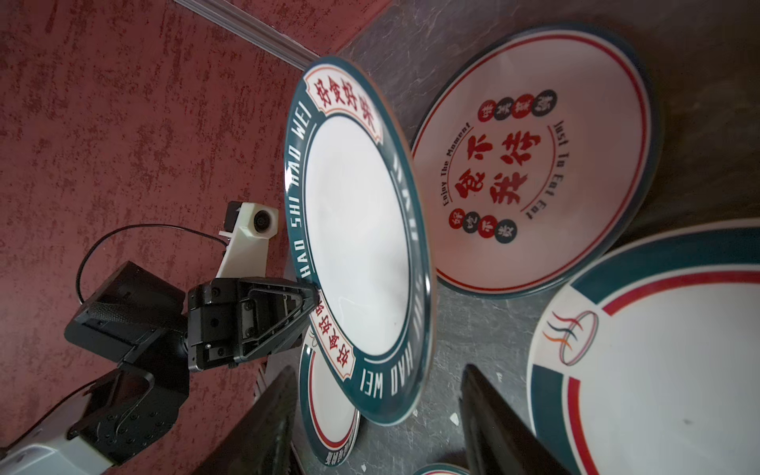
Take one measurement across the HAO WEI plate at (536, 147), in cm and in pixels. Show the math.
True size ≈ 18.2 cm
Edge pixels: (513, 36), (566, 277)
Apparent size = √((566 - 513)² + (277 - 36)²) = 247 px
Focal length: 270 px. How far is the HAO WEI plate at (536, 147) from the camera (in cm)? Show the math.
Depth = focal length · true size / apparent size = 270 · 18.2 / 247 = 19.9 cm
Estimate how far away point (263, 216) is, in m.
0.27
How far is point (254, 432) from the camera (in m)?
0.07
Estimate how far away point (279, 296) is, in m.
0.24
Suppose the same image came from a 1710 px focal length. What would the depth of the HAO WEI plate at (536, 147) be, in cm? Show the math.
Depth = focal length · true size / apparent size = 1710 · 18.2 / 247 = 126.0 cm
